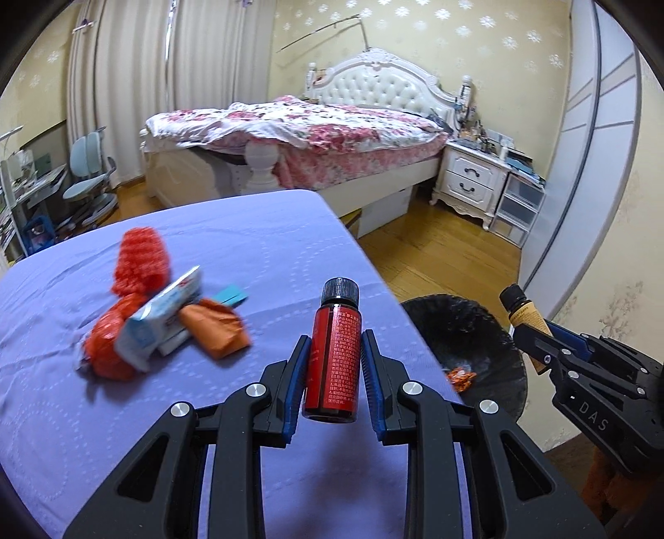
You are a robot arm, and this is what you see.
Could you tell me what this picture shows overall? A black gripper holds a small dark-capped bottle over a cloth-covered table in a bedroom, with some crumpled items on the table and a second gripper at the right.
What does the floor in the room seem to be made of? It looks like wood or a wood-style laminate.
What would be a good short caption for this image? Robot gripper holding a bottle in a bedroom
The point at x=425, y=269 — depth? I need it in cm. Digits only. 126.7
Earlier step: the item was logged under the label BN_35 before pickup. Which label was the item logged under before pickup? BN_35
